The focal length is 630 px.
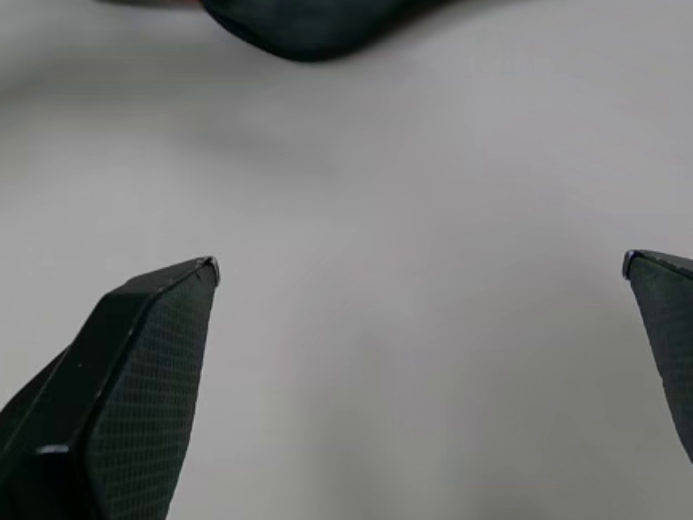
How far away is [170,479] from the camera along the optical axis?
3.22 inches

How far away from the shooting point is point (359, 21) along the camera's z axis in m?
0.284

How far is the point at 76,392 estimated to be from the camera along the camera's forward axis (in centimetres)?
6.5

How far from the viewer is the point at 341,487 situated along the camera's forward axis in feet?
0.489

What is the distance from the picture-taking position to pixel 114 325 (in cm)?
7.3

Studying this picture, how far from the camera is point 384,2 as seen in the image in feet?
0.959

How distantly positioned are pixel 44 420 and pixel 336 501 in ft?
0.319

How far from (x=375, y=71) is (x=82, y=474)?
0.242 meters

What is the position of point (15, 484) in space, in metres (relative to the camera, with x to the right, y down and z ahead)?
(-0.030, 0.020, 0.059)

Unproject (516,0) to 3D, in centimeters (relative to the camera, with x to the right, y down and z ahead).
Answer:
(8.3, -12.7, 29.9)

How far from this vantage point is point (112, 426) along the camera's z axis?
0.216ft

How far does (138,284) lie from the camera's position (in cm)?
8.6

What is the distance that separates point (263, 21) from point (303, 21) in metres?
0.019

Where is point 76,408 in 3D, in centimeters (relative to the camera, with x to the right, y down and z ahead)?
(-2.7, 1.5, 6.3)

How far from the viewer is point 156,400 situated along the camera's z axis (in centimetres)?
7.6
